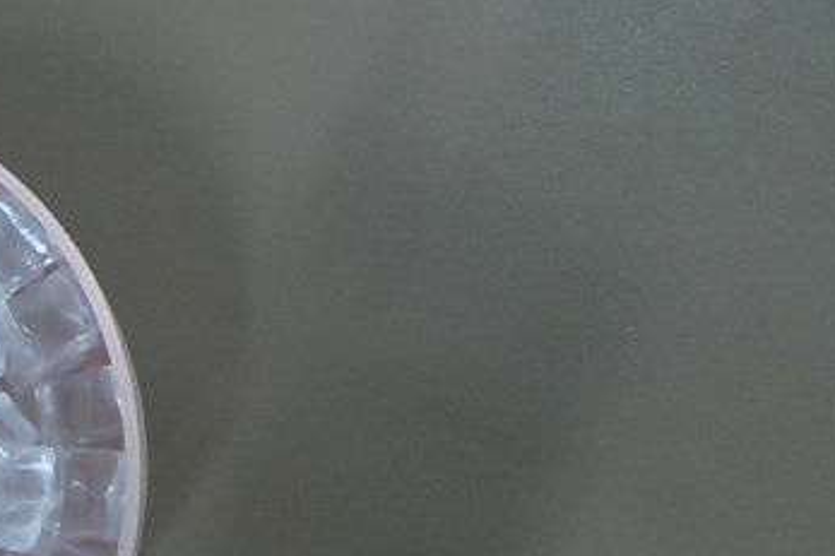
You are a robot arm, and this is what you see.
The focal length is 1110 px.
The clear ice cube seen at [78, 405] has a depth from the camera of 31.2 centimeters.
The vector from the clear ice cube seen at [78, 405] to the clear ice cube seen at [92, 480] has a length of 2.1 centimeters.
